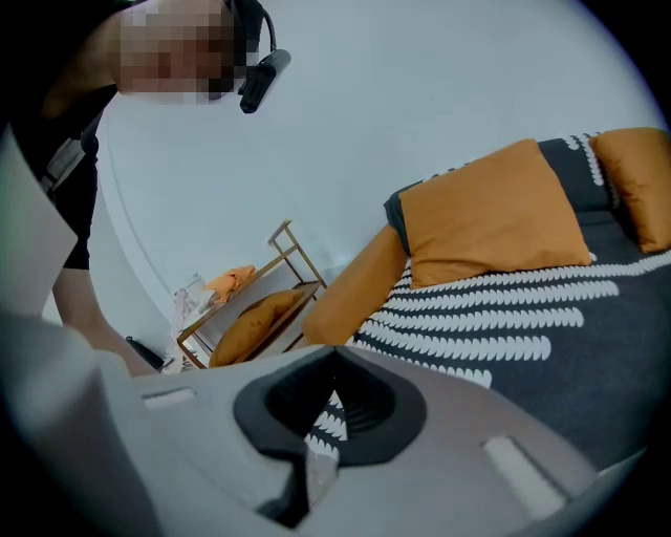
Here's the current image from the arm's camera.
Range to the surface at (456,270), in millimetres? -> The camera is 381 mm from the surface at (456,270).
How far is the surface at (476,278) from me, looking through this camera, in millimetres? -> Looks like 354 mm.
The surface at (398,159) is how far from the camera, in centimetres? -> The camera is 58.7 cm from the surface at (398,159).
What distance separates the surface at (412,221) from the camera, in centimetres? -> 51.1 cm or so.
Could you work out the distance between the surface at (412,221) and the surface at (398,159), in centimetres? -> About 31.7 cm apart.
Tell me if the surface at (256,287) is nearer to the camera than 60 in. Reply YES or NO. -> YES
